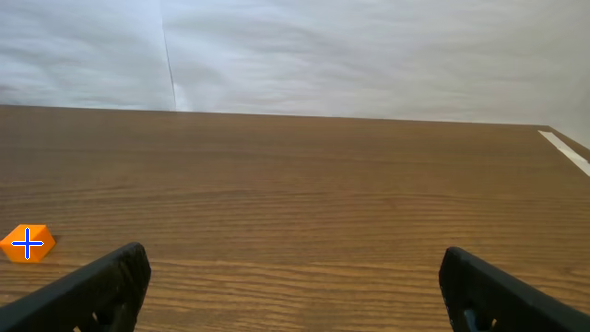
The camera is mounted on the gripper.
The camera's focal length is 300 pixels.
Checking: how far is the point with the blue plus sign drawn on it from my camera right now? Estimated at 287 millimetres.
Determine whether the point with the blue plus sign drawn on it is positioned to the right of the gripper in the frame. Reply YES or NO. NO
